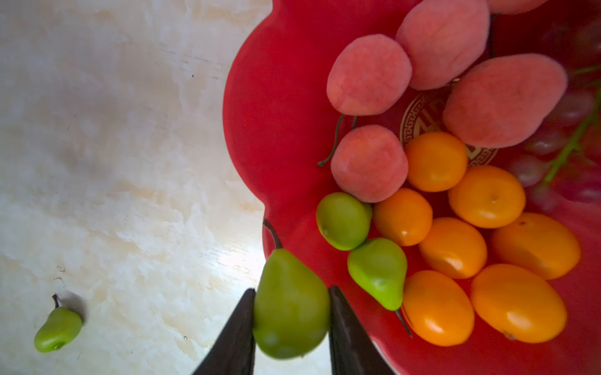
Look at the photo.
end effector centering move for the red fruit bowl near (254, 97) ... left 19 millimetres, then up 73 millimetres
sensor-to-green pear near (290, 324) distance ... 75 millimetres
tool tip to the red fruit bowl along axis ... 57 millimetres
